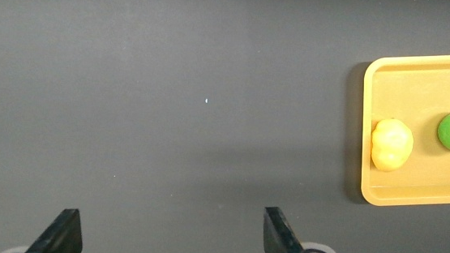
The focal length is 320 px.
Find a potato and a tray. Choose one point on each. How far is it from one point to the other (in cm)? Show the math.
Potato: at (392, 143), depth ≈ 52.5 cm
Tray: at (410, 191), depth ≈ 57.9 cm
Difference across the image ≈ 11.8 cm
Depth difference = 57.9 − 52.5 = 5.4 cm
Distance = √(difference across the image² + depth difference²) = √(11.8² + 5.4²) = 13.0 cm
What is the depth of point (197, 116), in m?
0.570
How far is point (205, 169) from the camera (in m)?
0.580
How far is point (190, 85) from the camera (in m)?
0.563
